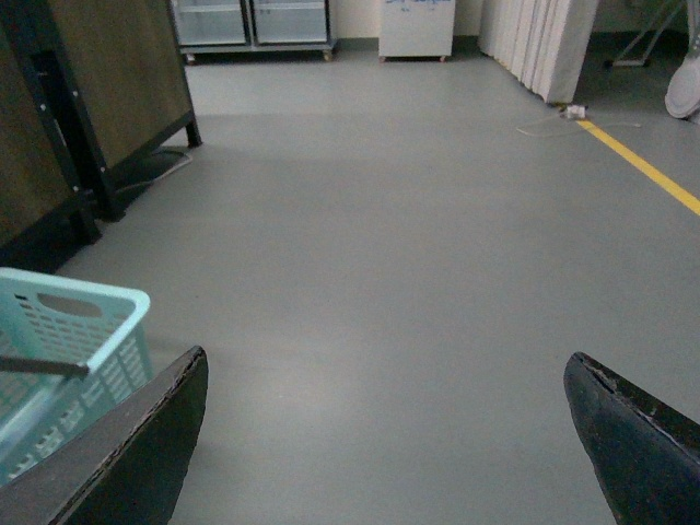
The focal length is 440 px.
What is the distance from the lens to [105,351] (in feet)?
1.641

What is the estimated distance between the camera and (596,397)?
8.8 cm

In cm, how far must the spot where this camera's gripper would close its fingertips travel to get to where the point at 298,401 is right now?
67.8

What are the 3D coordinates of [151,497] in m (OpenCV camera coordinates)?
(-0.035, 0.041, 0.076)

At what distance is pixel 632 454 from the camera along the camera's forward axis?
7.9cm

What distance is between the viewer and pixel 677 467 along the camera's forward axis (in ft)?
0.228

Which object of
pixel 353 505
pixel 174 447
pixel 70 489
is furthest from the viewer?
pixel 353 505

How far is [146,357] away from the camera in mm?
605

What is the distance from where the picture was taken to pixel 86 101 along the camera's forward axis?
1127 mm

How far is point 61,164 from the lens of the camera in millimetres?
1074

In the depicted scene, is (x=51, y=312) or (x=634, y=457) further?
(x=51, y=312)

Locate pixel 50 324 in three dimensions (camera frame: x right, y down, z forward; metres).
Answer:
(-0.457, 0.086, 0.658)

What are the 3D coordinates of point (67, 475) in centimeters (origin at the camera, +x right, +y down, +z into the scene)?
(-4.1, 3.0, 6.2)

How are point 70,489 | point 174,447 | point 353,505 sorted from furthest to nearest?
point 353,505
point 174,447
point 70,489

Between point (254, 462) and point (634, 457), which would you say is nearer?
point (634, 457)

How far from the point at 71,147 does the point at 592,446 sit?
52.96 inches

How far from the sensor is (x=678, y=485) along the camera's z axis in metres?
0.070

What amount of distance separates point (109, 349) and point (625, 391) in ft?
1.769

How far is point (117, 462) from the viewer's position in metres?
0.066

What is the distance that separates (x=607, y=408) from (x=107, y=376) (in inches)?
22.43

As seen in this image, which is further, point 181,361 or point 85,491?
point 181,361

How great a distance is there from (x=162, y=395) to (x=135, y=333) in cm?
53.6

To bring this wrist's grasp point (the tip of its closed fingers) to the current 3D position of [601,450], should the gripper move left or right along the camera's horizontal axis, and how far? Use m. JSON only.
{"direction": "right", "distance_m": 0.043}

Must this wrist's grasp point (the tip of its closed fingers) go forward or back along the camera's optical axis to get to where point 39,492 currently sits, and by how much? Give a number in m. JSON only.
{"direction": "back", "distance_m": 0.041}

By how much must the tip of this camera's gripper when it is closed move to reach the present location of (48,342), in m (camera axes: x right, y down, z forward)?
(-0.479, 0.095, 0.574)

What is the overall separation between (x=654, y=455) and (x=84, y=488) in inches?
3.56
